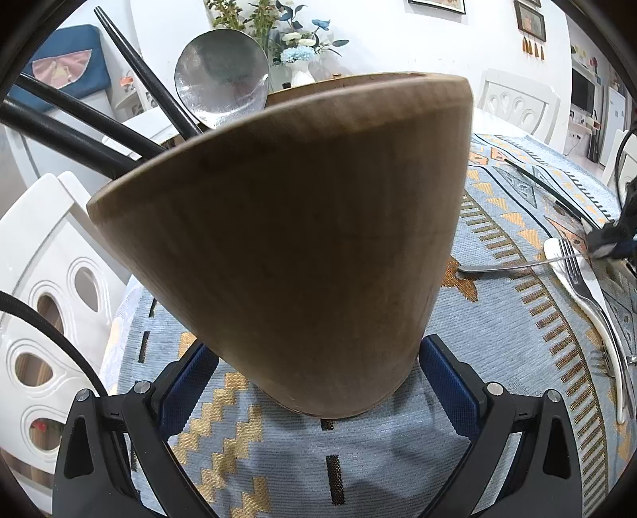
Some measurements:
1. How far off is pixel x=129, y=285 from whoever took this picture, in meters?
0.201 m
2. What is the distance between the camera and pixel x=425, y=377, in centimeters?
10.9 cm
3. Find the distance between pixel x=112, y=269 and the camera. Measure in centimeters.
23.0 cm
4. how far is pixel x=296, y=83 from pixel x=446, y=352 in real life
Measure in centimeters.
83.9 cm
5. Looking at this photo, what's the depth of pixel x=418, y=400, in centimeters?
10.1 cm
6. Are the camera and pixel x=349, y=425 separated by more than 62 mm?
Yes
